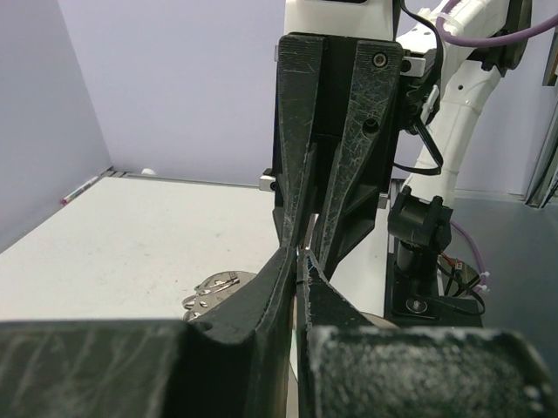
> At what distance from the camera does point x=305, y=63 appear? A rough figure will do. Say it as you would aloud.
One hundred eighty-five millimetres
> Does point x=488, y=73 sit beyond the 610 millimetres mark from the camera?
Nope
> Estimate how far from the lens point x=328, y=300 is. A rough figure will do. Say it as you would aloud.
Ninety-one millimetres
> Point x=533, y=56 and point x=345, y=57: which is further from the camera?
Point x=533, y=56
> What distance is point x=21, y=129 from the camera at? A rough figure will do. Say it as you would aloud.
Seven hundred ninety-one millimetres
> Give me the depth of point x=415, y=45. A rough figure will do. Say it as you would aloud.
Three hundred thirty-seven millimetres
